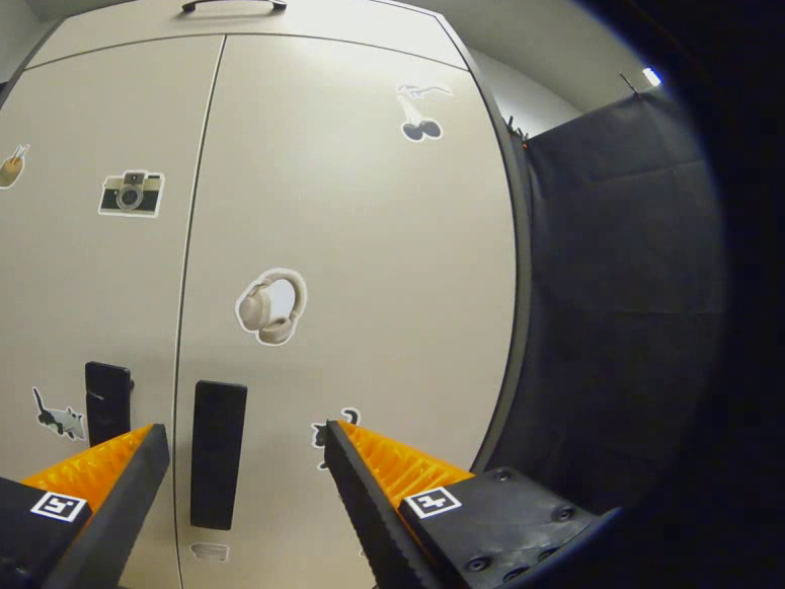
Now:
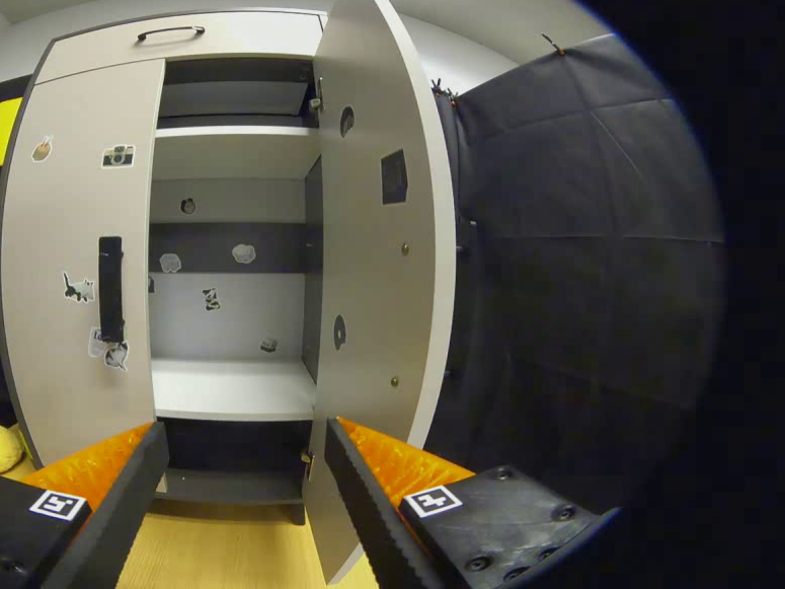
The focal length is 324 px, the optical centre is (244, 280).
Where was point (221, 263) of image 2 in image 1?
hidden
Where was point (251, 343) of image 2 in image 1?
hidden
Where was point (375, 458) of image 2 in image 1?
on the gripper
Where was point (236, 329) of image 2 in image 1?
hidden
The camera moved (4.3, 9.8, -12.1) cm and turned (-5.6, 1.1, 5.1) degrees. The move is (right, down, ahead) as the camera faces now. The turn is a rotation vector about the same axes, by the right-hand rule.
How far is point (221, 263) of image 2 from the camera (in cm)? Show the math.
In image 1: hidden, so can't triangulate
Estimated depth ≈ 66.5 cm
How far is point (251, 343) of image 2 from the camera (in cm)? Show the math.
In image 1: hidden, so can't triangulate
Estimated depth ≈ 67.7 cm
